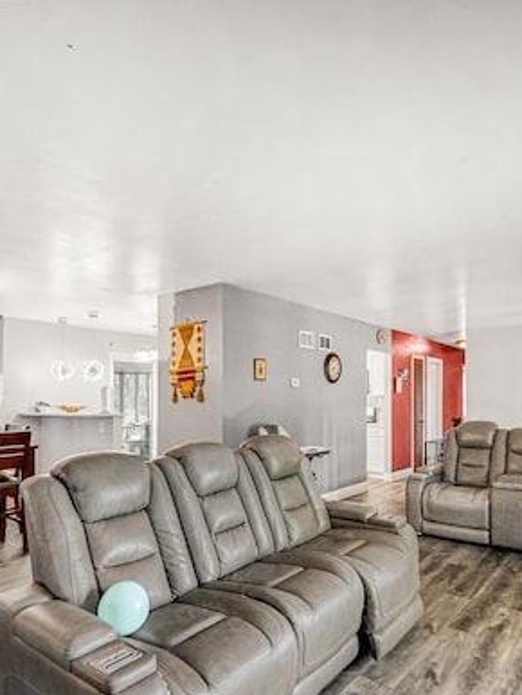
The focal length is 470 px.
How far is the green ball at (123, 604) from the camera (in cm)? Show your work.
Edge pixels: (143, 585), (109, 626)
True size ≈ 20.3 cm
Size in pixels = √((143 - 109)² + (626 - 585)²) = 53 px
Distance from the camera = focal length × true size / size in pixels = 470 × 20.3 / 53 = 180.0 cm
